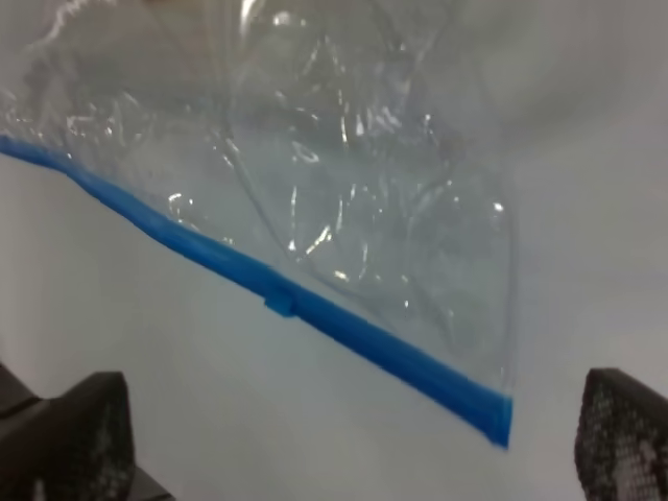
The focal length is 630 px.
[request] Looking at this photo, what's the depth of the spot at [412, 391]? Measure in centimetres. Digits only.
[reply] 25.0
[request] Between the spot at [603, 119] and the spot at [650, 433], which is nearer the lens?
[reply] spot at [650, 433]
[request] Of the spot at [232, 29] and the spot at [309, 434], which sits deeper in the scene?
[reply] spot at [309, 434]
[request] Distance, the spot at [302, 74] to the spot at [603, 119]? Measure in centimetres. Digits only.
[reply] 11.2
[request] Let me know the depth of the spot at [361, 403]. Measure in centimetres. Digits only.
[reply] 27.0
